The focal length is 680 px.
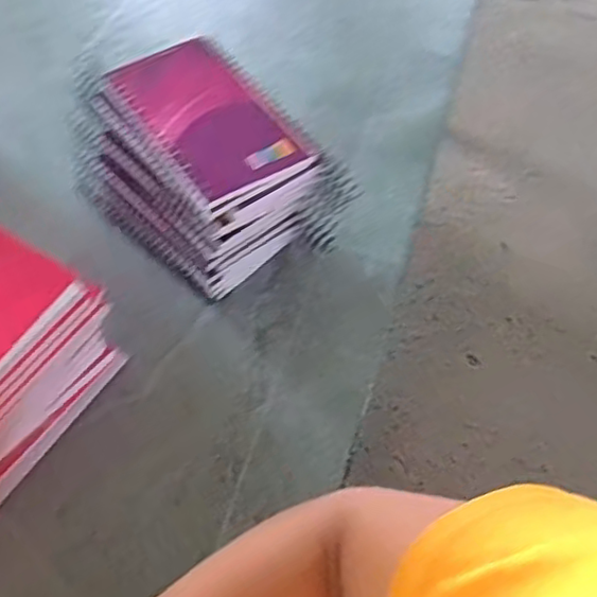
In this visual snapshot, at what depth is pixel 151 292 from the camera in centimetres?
49.9

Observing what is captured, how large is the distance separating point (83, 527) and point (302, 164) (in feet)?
0.869

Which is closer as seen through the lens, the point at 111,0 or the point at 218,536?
the point at 218,536

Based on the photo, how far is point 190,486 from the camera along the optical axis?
430 millimetres

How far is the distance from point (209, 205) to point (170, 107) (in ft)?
0.258

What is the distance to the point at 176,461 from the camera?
43.8cm

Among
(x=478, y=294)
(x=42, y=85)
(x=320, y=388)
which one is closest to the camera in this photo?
(x=320, y=388)

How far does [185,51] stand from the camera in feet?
1.502

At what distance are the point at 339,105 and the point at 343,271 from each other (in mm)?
175

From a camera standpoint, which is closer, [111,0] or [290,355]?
[290,355]

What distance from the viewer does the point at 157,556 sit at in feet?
1.328

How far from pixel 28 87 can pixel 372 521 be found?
51.8 cm

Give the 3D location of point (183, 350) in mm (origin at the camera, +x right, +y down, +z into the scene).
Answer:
(-80, 36, 473)

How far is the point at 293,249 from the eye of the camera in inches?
20.59

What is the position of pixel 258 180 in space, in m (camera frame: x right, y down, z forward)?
(-0.025, -0.072, 0.422)

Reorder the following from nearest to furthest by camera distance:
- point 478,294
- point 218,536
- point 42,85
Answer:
1. point 218,536
2. point 42,85
3. point 478,294

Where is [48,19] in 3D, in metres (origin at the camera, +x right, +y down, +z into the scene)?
(-0.246, -0.274, 0.672)

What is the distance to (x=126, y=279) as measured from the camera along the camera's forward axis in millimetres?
501

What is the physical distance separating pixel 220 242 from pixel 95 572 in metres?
0.218

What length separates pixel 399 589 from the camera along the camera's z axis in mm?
259

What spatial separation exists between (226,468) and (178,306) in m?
0.126

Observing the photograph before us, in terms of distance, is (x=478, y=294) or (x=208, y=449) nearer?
(x=208, y=449)

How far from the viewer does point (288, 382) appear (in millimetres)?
472
